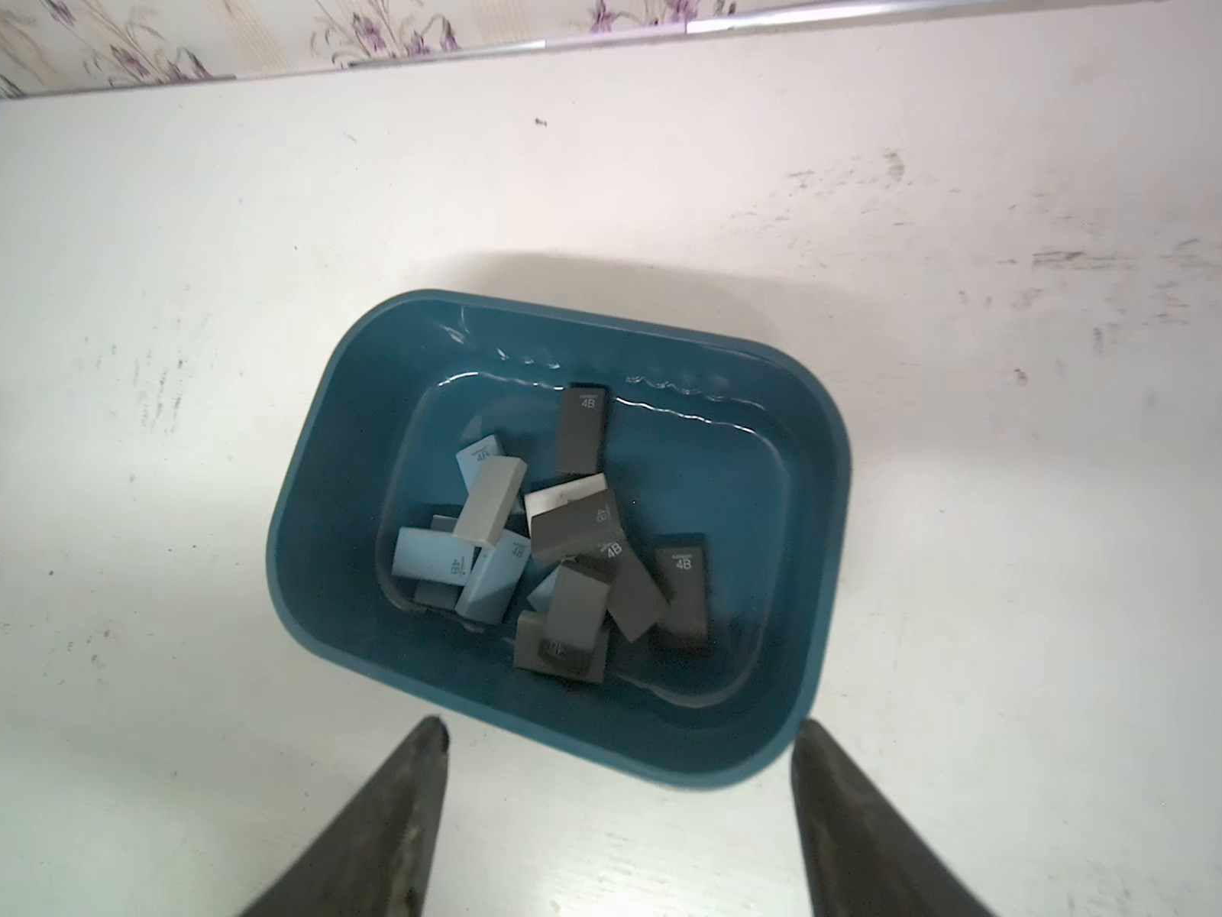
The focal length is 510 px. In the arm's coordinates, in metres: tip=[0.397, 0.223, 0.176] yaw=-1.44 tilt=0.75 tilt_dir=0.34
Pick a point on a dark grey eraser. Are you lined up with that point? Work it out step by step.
Dark grey eraser: at (683, 632)
Where the gripper would land, going straight down: (674, 660)
Gap right in the picture ≈ 0.005 m
Gap up in the picture ≈ 0.013 m
Picture right, in the arm's axes = (cos(yaw), sin(yaw)) = (cos(-1.44), sin(-1.44)) = (0.130, -0.991)
Picture up, in the arm's axes = (-sin(yaw), cos(yaw)) = (0.991, 0.130)
Move = gap right × picture right + gap up × picture up = 0.005 × (0.130, -0.991) + 0.013 × (0.991, 0.130) = (0.014, -0.003) m
Goal = tip + move = (0.397, 0.223) + (0.014, -0.003) = (0.411, 0.220) m
Length of the move = √(0.014² + (-0.003)²) = 0.014 m
Lined up (within 0.02 m)? 0.014 < 0.02, so yes
